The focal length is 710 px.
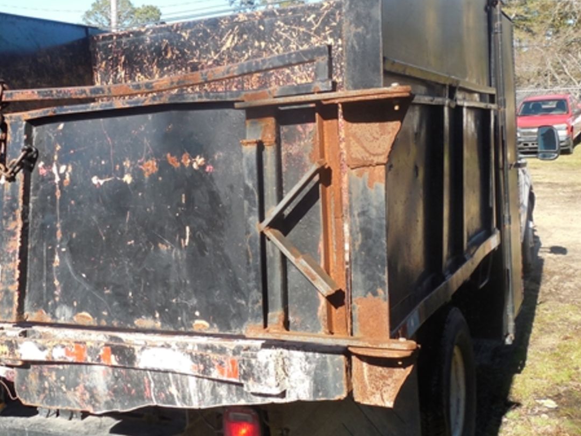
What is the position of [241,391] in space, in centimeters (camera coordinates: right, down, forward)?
(-16, 56, 234)

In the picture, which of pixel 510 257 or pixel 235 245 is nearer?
pixel 235 245

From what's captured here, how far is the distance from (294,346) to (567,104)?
23.5 meters

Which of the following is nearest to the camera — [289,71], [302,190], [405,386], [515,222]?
[302,190]

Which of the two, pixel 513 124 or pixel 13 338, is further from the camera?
pixel 513 124

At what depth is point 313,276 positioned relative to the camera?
7.42 ft

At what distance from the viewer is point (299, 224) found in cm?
235

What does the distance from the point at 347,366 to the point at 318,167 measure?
2.06 ft

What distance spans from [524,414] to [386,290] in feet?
9.06

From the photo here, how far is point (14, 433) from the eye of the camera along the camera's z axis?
274cm

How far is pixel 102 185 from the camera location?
2519 millimetres

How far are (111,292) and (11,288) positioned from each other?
404 millimetres

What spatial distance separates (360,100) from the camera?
83.8 inches

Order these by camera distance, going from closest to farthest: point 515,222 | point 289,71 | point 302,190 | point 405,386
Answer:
point 302,190
point 405,386
point 289,71
point 515,222

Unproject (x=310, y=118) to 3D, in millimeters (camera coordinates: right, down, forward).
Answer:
(63, -317, 2273)

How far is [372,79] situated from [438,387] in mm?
1492

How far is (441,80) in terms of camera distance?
3397 mm

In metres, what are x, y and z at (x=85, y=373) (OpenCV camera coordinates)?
(-0.73, 0.55, 2.50)

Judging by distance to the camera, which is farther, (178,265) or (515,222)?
(515,222)

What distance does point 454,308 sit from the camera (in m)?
3.66

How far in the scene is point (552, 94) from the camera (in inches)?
1176

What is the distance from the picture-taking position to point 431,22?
327 cm

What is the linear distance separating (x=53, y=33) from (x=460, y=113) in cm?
328
